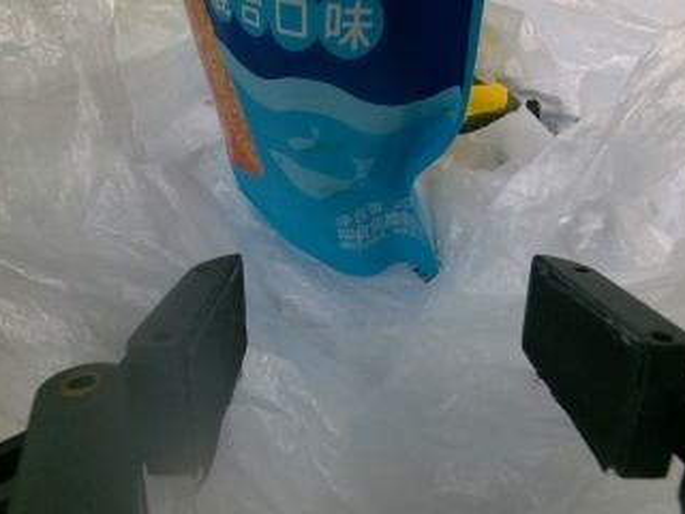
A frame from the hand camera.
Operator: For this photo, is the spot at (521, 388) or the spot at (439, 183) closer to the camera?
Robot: the spot at (521, 388)
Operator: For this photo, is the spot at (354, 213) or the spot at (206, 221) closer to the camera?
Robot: the spot at (354, 213)
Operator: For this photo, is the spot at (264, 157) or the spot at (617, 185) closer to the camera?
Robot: the spot at (264, 157)
